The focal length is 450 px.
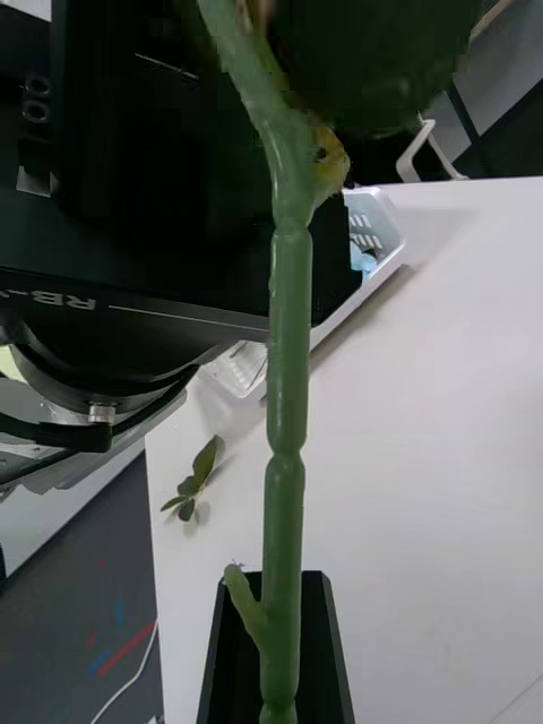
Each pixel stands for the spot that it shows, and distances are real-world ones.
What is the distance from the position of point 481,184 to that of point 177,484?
655 millimetres

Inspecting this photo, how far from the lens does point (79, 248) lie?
9.7cm

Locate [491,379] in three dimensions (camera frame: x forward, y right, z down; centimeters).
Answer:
(41.8, 21.3, 1.5)

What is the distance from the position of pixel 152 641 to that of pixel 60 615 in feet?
2.64

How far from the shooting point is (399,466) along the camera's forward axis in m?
0.42

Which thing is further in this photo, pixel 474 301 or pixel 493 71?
pixel 493 71

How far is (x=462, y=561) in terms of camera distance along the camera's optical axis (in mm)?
323

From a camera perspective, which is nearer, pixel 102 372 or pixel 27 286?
pixel 27 286

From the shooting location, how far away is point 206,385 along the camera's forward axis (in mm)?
850

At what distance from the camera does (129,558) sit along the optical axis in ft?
6.79

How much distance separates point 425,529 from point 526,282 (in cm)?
29.3

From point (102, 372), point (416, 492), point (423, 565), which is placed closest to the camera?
point (102, 372)

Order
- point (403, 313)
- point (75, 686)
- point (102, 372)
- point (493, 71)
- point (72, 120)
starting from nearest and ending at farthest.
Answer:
point (72, 120), point (102, 372), point (403, 313), point (75, 686), point (493, 71)

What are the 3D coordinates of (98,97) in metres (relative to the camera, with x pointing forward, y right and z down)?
(0.093, -0.035, -0.056)

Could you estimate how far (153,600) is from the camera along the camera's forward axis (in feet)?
5.76

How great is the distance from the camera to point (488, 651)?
10.85 inches

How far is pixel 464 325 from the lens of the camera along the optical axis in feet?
1.62

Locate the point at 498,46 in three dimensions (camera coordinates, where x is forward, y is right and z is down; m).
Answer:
(2.486, 1.314, -1.792)

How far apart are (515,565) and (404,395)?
0.689ft

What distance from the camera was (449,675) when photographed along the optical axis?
28.0cm

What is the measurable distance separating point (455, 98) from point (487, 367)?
1550 millimetres

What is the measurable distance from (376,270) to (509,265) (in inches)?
6.81

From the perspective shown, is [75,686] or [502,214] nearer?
[502,214]
